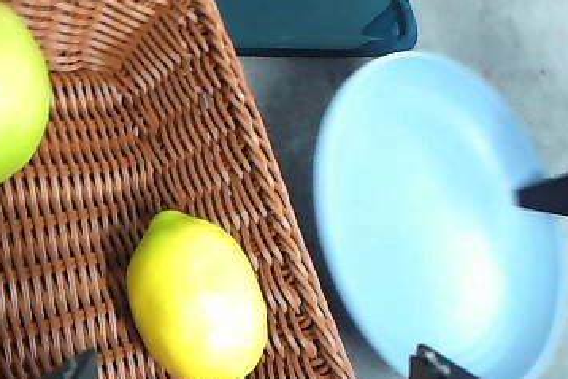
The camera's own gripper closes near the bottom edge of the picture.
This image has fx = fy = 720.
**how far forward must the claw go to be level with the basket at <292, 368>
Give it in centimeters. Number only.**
17.4

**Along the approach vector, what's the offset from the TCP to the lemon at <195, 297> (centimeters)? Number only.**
15.0

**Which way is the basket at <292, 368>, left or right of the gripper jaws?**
right

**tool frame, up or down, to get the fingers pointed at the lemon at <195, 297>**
down

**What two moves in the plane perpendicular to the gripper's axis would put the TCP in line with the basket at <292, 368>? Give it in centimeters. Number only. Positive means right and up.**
[1.7, -10.7]

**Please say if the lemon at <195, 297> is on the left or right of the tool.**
left

